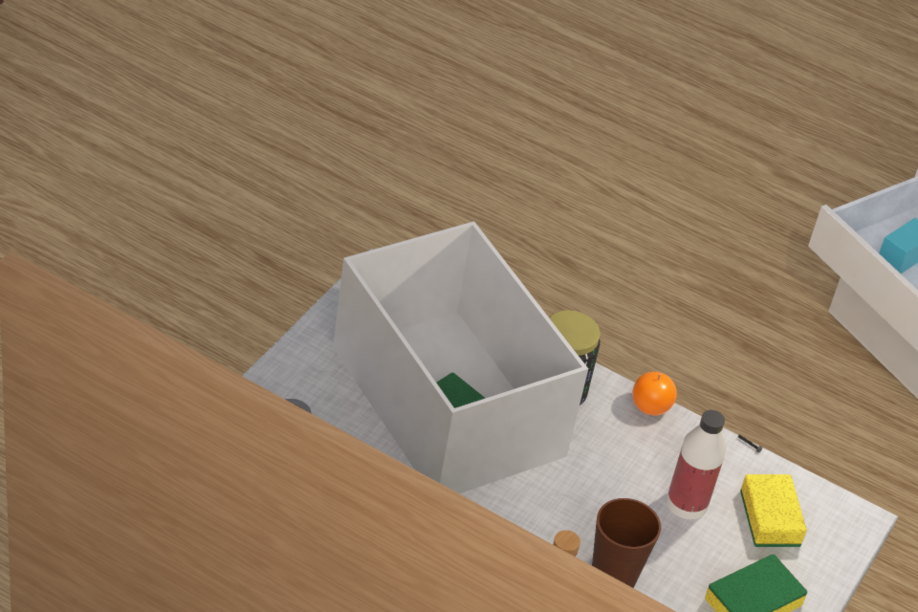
Q1. Range to the sponge at (757, 589) in feet?
A1. 8.6 ft

Q2. How far off is the cup at (624, 538) from whoever took this picture in feet?
A2. 8.7 ft

Q3. the point at (227, 345) or the point at (511, 316) nearer to camera
A3. the point at (511, 316)

Q4. Give an estimate of the distance between the sponge at (757, 589) and the point at (563, 330). Report lengths in feet.
A4. 1.4 ft

Q5. What is the direct line distance between the bottle at (698, 468) and the cup at (624, 538) in feet?
A5. 0.4 ft

Q6. Tell me how far into the scene the bottle at (698, 468) sits, measured from the camera. Report lengths in feet.
A6. 8.8 ft

Q7. How far is the point at (890, 137) from me, looking through this camera in feet?
A7. 14.6 ft

Q8. The point at (348, 296) — depth in feet?
A8. 9.1 ft

